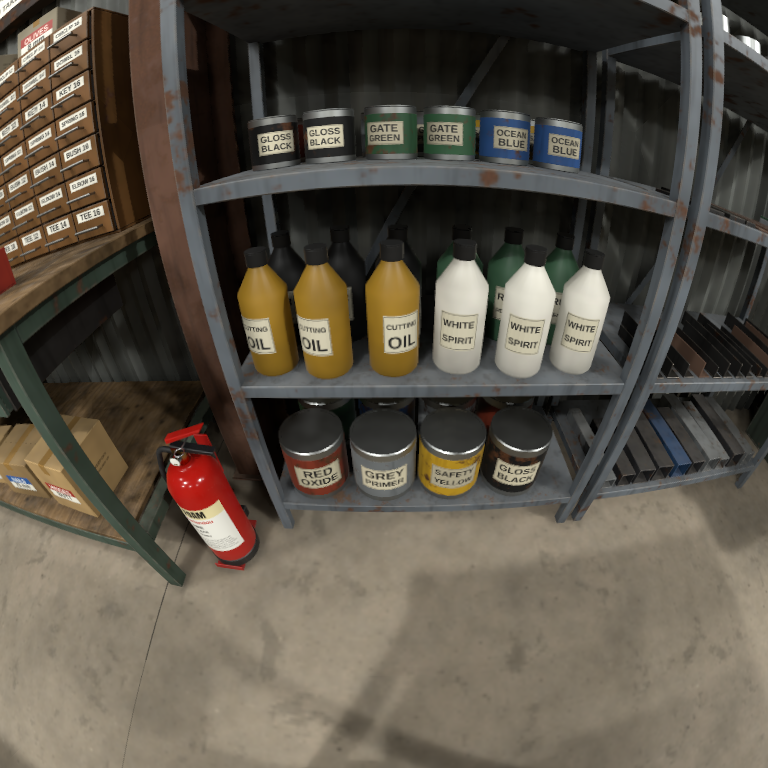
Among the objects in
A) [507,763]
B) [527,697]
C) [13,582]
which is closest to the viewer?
[507,763]

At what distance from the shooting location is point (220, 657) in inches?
28.26

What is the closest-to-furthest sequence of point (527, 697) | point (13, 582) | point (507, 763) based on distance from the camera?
point (507, 763), point (527, 697), point (13, 582)

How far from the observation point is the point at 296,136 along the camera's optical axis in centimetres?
62.7

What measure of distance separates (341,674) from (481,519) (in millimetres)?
613

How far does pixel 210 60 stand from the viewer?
641mm

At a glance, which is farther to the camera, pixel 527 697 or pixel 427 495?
pixel 427 495

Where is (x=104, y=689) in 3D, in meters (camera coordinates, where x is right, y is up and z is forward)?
(-0.770, -0.842, 0.562)

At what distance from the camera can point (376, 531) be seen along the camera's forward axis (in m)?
1.053

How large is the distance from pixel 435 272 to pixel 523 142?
0.514m

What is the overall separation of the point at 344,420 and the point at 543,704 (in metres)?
0.962

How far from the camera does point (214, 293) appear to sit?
599mm

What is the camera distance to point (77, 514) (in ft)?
2.491

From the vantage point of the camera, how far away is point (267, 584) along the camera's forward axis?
0.906 metres

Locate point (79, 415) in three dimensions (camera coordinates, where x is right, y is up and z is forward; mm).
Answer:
(-1181, -122, 1102)

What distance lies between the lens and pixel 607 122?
0.682 metres

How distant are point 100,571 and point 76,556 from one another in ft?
0.481

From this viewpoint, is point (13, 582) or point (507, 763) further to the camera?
point (13, 582)

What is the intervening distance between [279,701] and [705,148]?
146.1cm

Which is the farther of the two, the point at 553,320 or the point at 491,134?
the point at 553,320

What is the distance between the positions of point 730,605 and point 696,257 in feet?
3.539

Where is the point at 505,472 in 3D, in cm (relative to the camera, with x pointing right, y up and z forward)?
(31.7, -23.1, 91.7)

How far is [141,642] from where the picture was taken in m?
0.709
